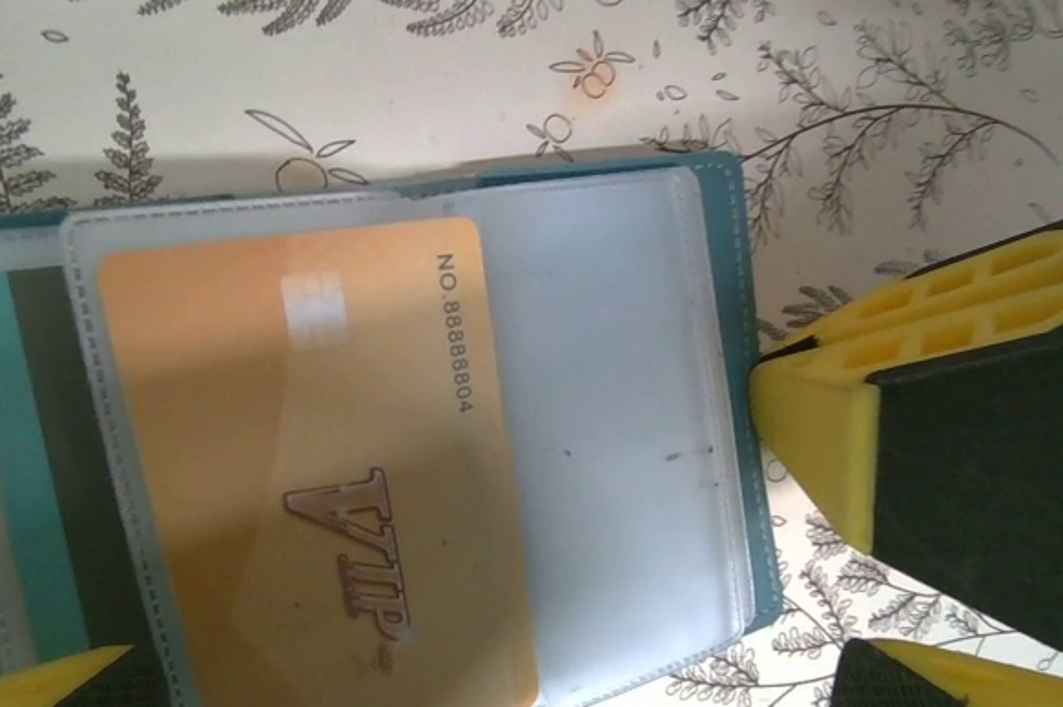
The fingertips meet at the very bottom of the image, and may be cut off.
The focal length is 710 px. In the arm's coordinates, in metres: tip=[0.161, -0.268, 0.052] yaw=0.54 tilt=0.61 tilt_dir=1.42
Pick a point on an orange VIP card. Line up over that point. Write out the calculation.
Orange VIP card: at (316, 525)
Going straight down, the gripper lands at: (445, 634)
Offset right in the image: about -0.021 m
Offset up in the image: about 0.018 m
Image right, in the arm's axes = (cos(yaw), sin(yaw)) = (cos(0.54), sin(0.54)) = (0.858, 0.514)
Image up, in the arm's axes = (-sin(yaw), cos(yaw)) = (-0.514, 0.858)
Move = offset right * image right + offset up * image up = -0.021 * (0.858, 0.514) + 0.018 * (-0.514, 0.858) = (-0.027, 0.005) m
Goal = tip + move = (0.161, -0.268) + (-0.027, 0.005) = (0.134, -0.263) m
Length of the move = sqrt((-0.027)^2 + 0.005^2) = 0.027 m
Lined up before the move (within 0.02 m)? 0.027 >= 0.02, so no
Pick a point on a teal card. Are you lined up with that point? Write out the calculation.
Teal card: at (28, 472)
Going straight down, the gripper lands at: (445, 634)
Offset right in the image: about -0.057 m
Offset up in the image: about 0.027 m
Image right, in the arm's axes = (cos(yaw), sin(yaw)) = (cos(0.54), sin(0.54)) = (0.858, 0.514)
Image up, in the arm's axes = (-sin(yaw), cos(yaw)) = (-0.514, 0.858)
Move = offset right * image right + offset up * image up = -0.057 * (0.858, 0.514) + 0.027 * (-0.514, 0.858) = (-0.063, -0.006) m
Goal = tip + move = (0.161, -0.268) + (-0.063, -0.006) = (0.098, -0.274) m
Length of the move = sqrt((-0.063)^2 + (-0.006)^2) = 0.063 m
Lined up (within 0.02 m)? 0.063 >= 0.02, so no
